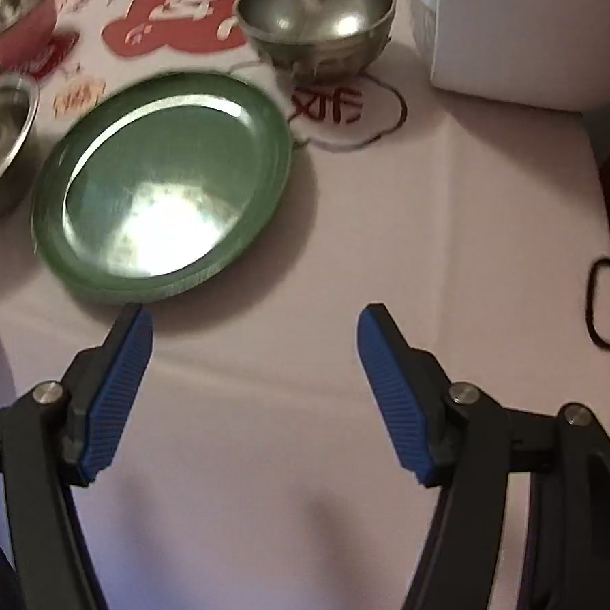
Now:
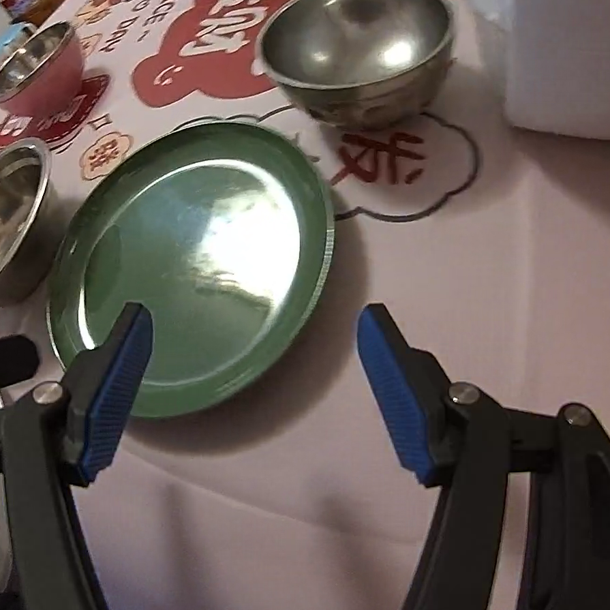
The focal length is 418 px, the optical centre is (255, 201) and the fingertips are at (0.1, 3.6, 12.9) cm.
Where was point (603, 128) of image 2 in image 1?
[511, 93]
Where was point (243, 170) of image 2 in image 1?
[215, 109]
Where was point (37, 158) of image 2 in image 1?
[24, 92]
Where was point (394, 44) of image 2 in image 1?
[344, 18]
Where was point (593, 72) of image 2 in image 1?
[500, 47]
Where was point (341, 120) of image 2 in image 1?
[300, 70]
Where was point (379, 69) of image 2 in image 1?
[332, 35]
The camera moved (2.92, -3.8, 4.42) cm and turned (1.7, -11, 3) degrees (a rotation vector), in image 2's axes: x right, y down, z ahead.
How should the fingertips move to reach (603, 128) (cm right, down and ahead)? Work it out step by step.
Same point in image 1: (511, 93)
Lens distortion: too large to triangulate
Depth ≈ 15.0 cm
Right of the camera ≈ 17.2 cm
Down from the camera ≈ -3.6 cm
From the fingertips = (right, down, depth) - fingertips = (17.2, -3.6, 15.0) - (0.1, 3.6, 12.9) = (17.1, -7.2, 2.1) cm
Would closing now pinch that exact spot? no
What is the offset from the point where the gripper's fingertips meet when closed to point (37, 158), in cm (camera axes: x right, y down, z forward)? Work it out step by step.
Same point in image 1: (24, 92)
Lens distortion: too large to triangulate
Depth ≈ 29.3 cm
Right of the camera ≈ -16.9 cm
Down from the camera ≈ -3.3 cm
From the fingertips = (right, down, depth) - fingertips = (-16.9, -3.3, 29.3) - (0.1, 3.6, 12.9) = (-17.0, -6.9, 16.4) cm
Would closing now pinch that exact spot? no
